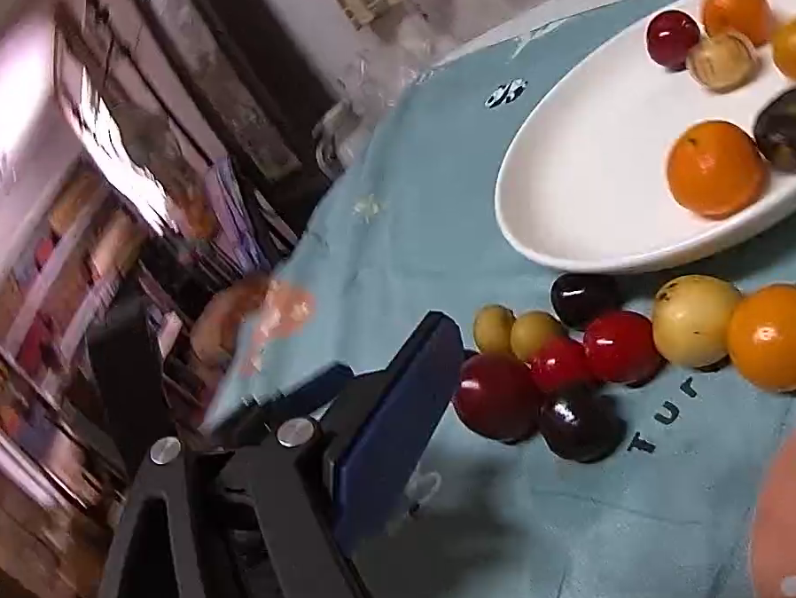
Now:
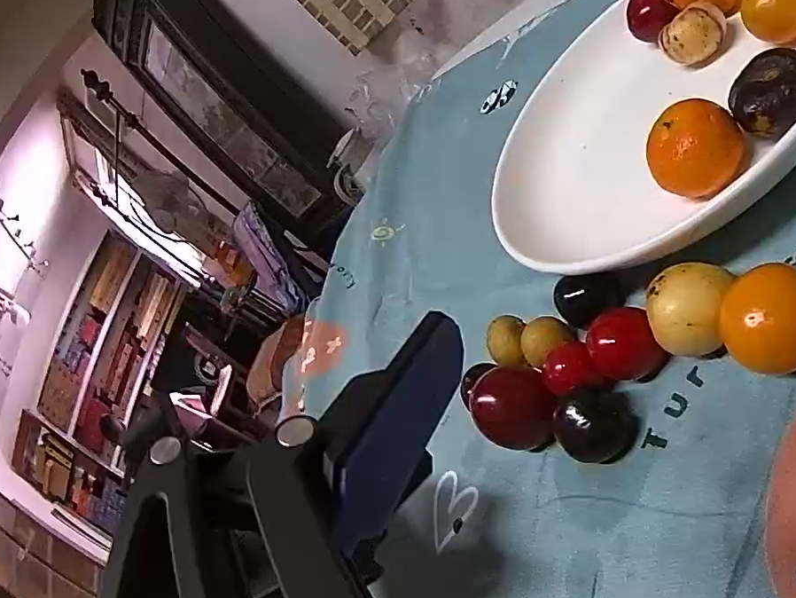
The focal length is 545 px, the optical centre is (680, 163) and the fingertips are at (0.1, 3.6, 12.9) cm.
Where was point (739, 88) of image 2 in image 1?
[766, 117]
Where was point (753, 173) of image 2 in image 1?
[772, 199]
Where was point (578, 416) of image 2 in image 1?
[567, 412]
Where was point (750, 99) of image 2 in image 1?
[775, 129]
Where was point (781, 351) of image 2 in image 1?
[785, 368]
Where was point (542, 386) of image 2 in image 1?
[529, 379]
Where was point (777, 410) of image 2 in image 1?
[771, 426]
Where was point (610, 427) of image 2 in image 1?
[597, 427]
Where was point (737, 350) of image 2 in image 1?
[743, 362]
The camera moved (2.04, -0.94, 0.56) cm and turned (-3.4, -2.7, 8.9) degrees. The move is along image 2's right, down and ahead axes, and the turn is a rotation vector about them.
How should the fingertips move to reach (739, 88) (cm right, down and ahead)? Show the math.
In image 1: (766, 117)
Lens distortion: small
With the camera's turn undone = (766, 117) rotated by (3.4, 2.7, -8.9) degrees = (782, 69)
Disparity in x = 782 − 739 = 43 px
Pixels from centre = 782 − 680 = 102 px
Depth = (focal length × move right − pixels from centre × move ahead) / disparity = (545 × 2.04 − 102 × 0.56) / 43 = (1111.8 − 57.12) / 43 = 1054.68 / 43 = 24.5 cm
Right of the camera = (x − centre x) × depth / focal length = (739 − 680) × 24.5 / 545 = 2.7 cm
Down from the camera = (y − centre y) × depth / focal length = (88 − 163) × 24.5 / 545 = -3.4 cm
From the fingertips = (right, down, depth) − fingertips = (2.7, -3.4, 24.5) − (0.1, 3.6, 12.9) = (2.6, -7.0, 11.6) cm
Is that point where the fingertips would close? no
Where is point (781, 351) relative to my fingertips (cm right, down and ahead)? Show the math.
In image 1: (785, 368)
Lens distortion: too large to triangulate
Depth by eye ≈ 16.2 cm
Right of the camera ≈ 3.2 cm
Down from the camera ≈ 5.9 cm
From the fingertips = (right, down, depth) − fingertips = (3.2, 5.9, 16.2) − (0.1, 3.6, 12.9) = (3.1, 2.3, 3.3) cm
Is that point where the fingertips would close? no
